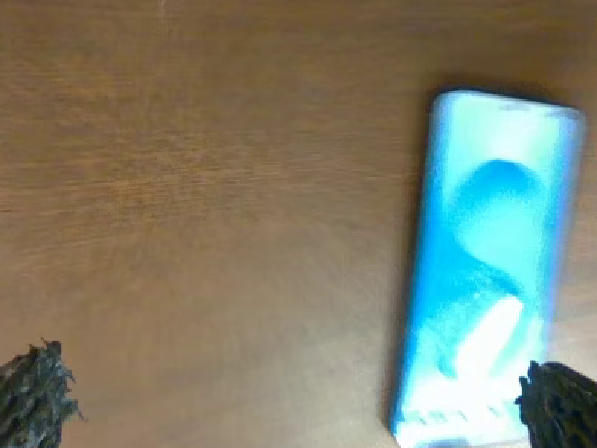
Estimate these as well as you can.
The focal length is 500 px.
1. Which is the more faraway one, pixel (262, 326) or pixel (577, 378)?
Pixel (262, 326)
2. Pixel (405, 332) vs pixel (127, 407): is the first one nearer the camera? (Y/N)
N
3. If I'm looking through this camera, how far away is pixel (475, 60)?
19.5 cm
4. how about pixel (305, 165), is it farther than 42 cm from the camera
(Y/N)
N
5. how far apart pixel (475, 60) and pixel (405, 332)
11.4 cm
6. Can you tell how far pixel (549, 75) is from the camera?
21.0 cm
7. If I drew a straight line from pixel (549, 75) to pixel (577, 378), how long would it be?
16.5 cm
